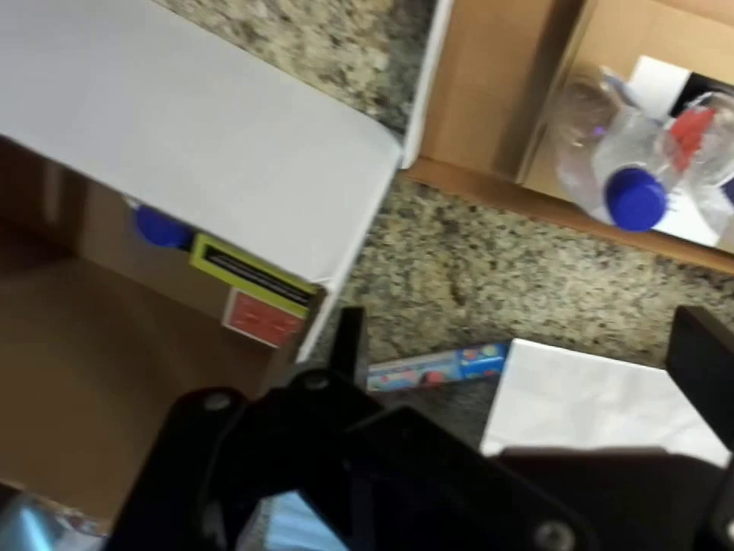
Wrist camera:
**From this vantage point, how far off is the granite counter near (453, 260) (cm)?**
56.8 centimeters.

**For my depth test, please say which of the red packet near (261, 318) and point (396, 115) is the farther object.**
The red packet near (261, 318).

**Is the blue-capped tube near (436, 368) less than 100 centimeters from the camera?**
Yes.

